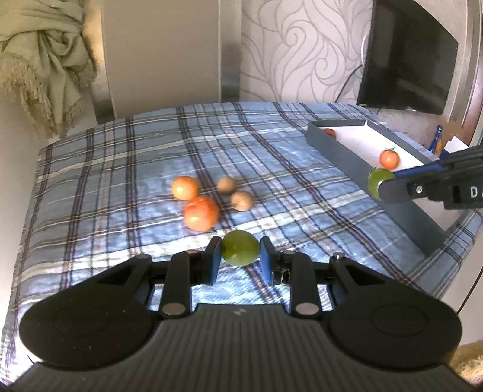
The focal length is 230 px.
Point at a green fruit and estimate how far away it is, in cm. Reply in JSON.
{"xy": [241, 252], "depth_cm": 13.9}
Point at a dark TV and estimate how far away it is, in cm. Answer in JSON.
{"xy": [407, 60], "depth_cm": 63.8}
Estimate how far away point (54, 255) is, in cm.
19.2
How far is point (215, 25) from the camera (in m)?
0.449
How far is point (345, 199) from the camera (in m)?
0.289
